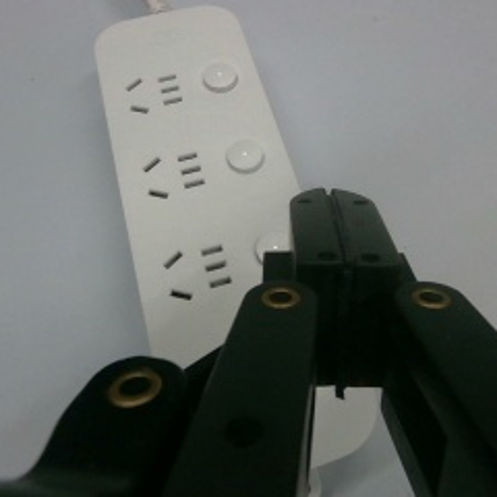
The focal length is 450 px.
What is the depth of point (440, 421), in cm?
6.2
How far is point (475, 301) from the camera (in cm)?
19.3
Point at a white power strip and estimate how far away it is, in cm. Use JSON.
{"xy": [210, 187], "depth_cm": 17.5}
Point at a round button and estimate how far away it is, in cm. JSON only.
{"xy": [220, 77], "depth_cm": 19.3}
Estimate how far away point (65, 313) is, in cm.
18.3
